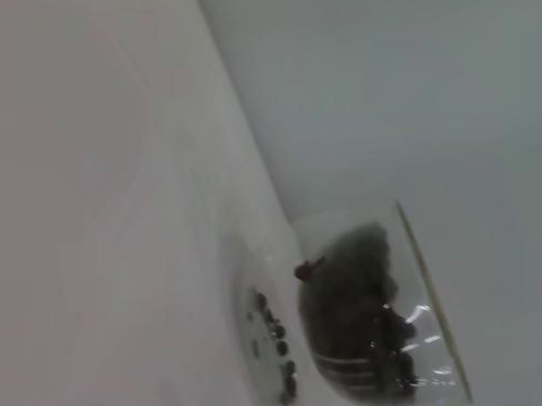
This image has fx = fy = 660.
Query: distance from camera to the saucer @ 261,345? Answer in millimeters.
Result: 294
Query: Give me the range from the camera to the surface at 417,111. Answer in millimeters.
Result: 492
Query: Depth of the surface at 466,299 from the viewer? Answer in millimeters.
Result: 543
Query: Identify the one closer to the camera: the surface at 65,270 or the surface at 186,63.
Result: surface at 65,270
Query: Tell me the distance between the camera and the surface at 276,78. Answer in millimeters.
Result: 489
